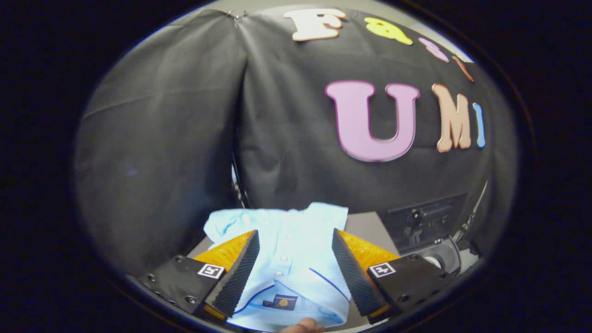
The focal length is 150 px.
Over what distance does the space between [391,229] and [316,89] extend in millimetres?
513

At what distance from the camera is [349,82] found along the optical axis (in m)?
0.377

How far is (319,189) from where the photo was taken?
0.537 m

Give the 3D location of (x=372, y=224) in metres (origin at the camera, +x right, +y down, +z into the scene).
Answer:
(0.154, 0.125, 0.277)

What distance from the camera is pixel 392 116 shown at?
392mm

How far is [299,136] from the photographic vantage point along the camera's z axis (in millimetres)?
477

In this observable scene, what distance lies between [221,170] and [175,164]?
155 mm

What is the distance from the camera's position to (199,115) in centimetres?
29.7

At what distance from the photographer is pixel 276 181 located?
0.515 metres

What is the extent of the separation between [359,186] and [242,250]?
49.4 cm

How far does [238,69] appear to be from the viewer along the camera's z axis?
355 mm

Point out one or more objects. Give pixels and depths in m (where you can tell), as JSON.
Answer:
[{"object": "dark washing machine", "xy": [428, 227]}, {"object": "light blue polo shirt", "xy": [289, 259]}, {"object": "grey table", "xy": [365, 229], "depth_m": 0.266}]

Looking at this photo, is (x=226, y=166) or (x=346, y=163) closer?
(x=226, y=166)

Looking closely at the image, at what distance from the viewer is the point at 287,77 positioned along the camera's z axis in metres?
0.402

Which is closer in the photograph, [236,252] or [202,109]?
[236,252]

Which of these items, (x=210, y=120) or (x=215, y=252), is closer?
(x=215, y=252)

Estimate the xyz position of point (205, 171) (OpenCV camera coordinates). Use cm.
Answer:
(-24.6, -0.4, 34.5)

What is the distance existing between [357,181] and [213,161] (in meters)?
0.468
